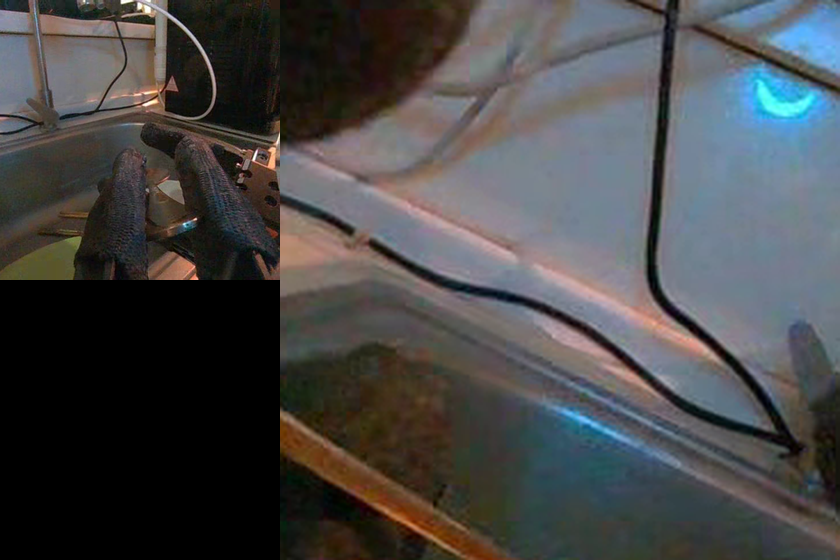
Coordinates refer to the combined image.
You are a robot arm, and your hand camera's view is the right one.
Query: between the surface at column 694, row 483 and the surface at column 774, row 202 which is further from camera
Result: The surface at column 774, row 202
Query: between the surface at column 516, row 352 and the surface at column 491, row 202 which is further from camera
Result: The surface at column 491, row 202
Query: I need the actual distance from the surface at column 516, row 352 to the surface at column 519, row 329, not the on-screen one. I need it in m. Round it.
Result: Approximately 0.04 metres
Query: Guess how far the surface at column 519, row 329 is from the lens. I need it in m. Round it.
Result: Approximately 0.53 metres
